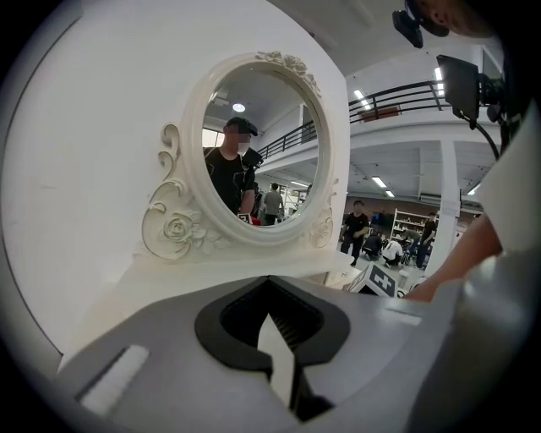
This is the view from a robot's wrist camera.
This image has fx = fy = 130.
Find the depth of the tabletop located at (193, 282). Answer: ~22.4 centimeters
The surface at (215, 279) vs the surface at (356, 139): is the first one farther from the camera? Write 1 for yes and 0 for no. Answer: 0
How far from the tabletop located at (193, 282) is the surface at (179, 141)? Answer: ~29.8 centimeters
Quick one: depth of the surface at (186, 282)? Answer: ~22.0 centimeters
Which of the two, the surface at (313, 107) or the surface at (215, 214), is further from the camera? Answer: the surface at (313, 107)
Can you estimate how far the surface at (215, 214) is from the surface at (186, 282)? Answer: ~16.1 centimeters
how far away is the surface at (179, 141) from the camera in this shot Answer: ~21.8 centimeters
